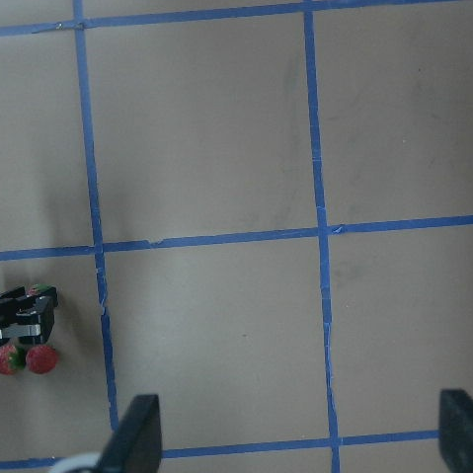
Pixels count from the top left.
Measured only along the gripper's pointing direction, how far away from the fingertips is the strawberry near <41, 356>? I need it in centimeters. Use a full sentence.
Ignoring sideways offset, the strawberry near <41, 356> is ahead of the fingertips along the approach axis by 30.8 centimeters.
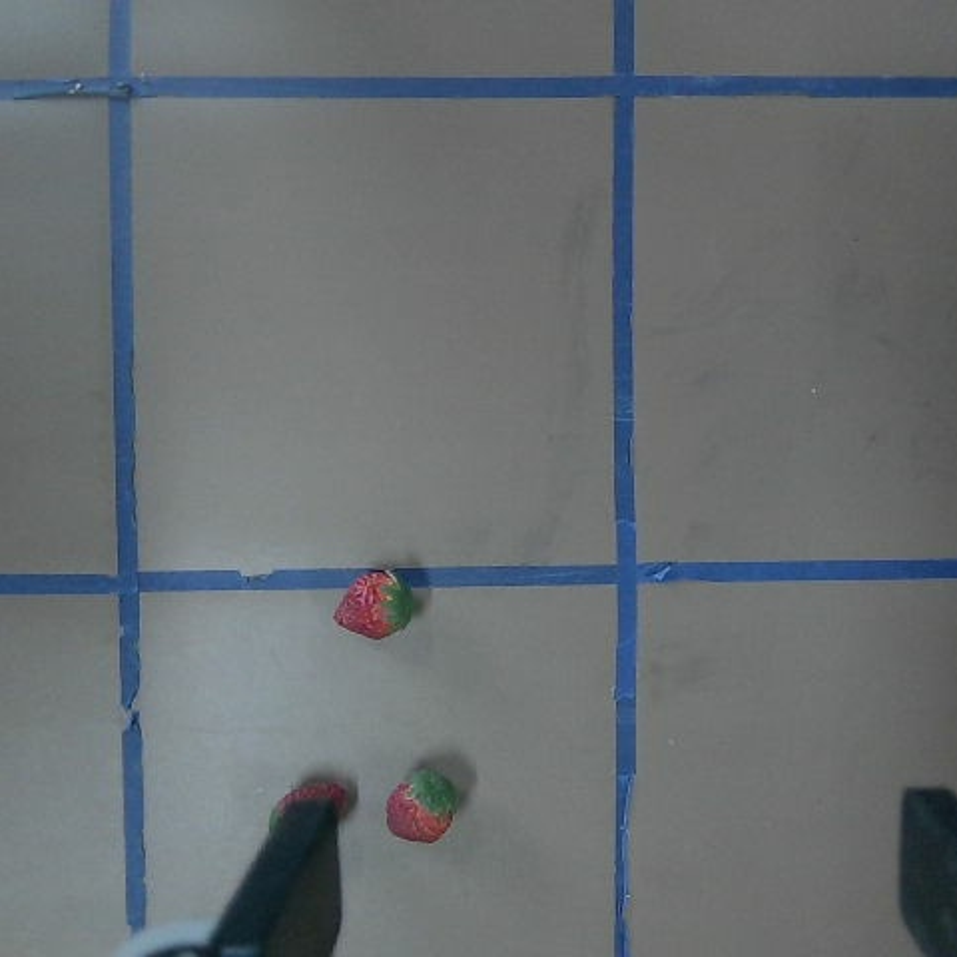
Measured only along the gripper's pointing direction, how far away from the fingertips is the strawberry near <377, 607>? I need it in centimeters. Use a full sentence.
Ignoring sideways offset, the strawberry near <377, 607> is ahead of the fingertips along the approach axis by 26.8 centimeters.
